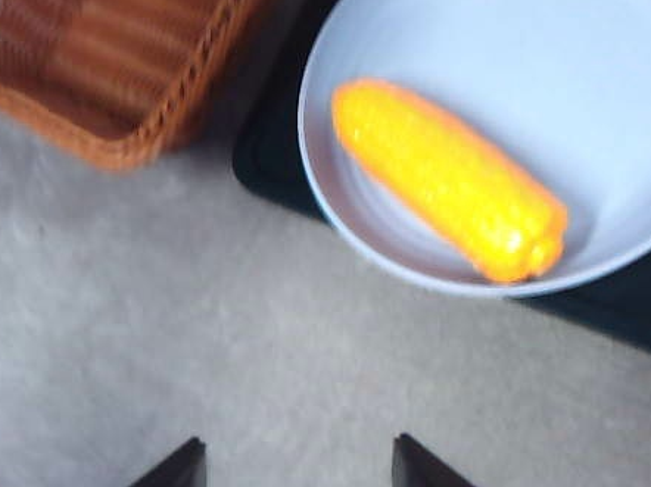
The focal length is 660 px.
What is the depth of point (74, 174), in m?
0.42
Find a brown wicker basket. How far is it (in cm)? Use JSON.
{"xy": [94, 50], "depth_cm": 43.2}
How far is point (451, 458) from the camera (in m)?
0.30
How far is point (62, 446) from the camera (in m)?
0.38
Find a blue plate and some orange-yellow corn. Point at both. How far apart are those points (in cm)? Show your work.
Blue plate: pixel (609, 50), depth ≈ 31.5 cm
Orange-yellow corn: pixel (449, 181), depth ≈ 28.7 cm
Gap in the image plane ≈ 10.5 cm
Depth gap = 31.5 − 28.7 = 2.8 cm
Distance = √(gap in the image plane² + depth gap²) = √(10.5² + 2.8²) = 10.9 cm
